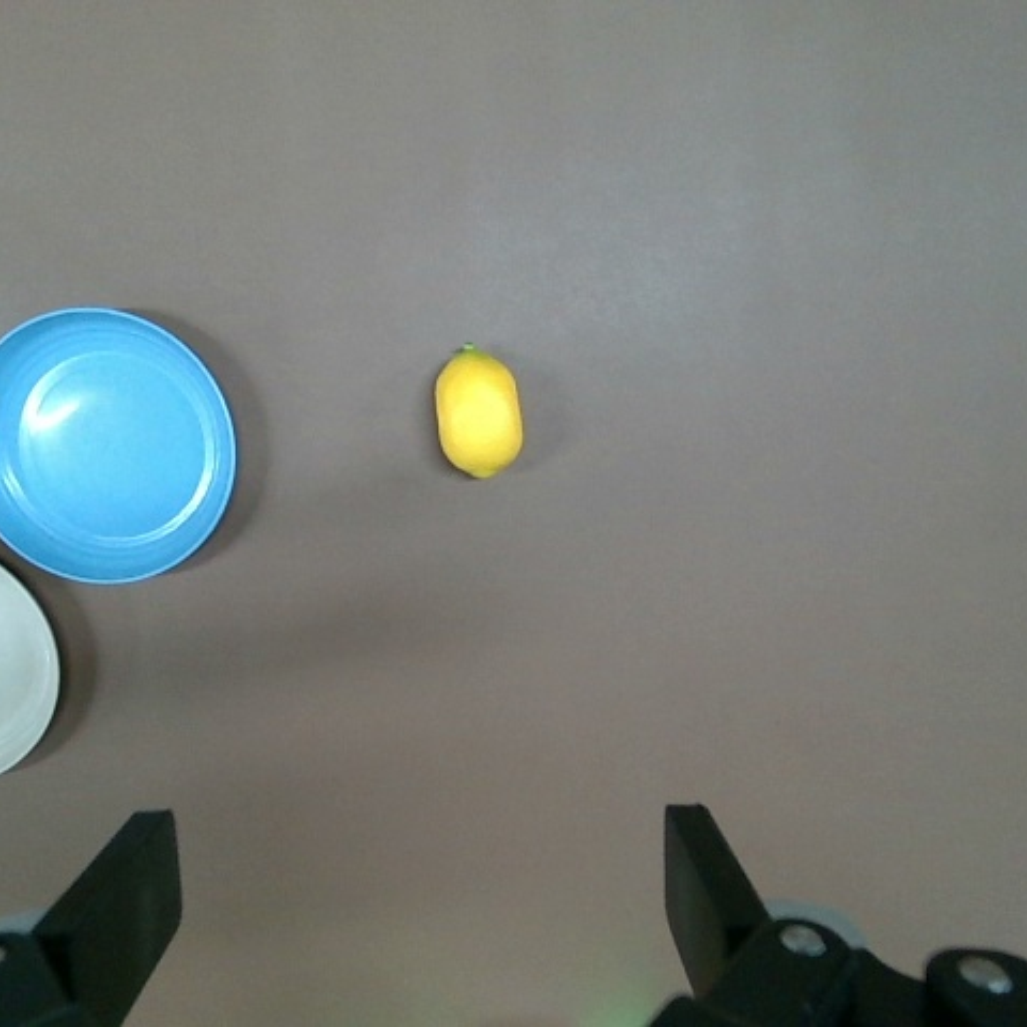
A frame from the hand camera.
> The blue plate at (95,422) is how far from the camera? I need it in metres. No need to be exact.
0.61 metres.
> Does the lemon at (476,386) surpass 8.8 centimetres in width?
No.
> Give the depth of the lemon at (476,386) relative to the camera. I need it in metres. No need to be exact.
0.56 metres.
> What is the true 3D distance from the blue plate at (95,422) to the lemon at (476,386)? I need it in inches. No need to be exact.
11 inches.
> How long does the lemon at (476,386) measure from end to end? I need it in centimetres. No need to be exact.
9 centimetres.
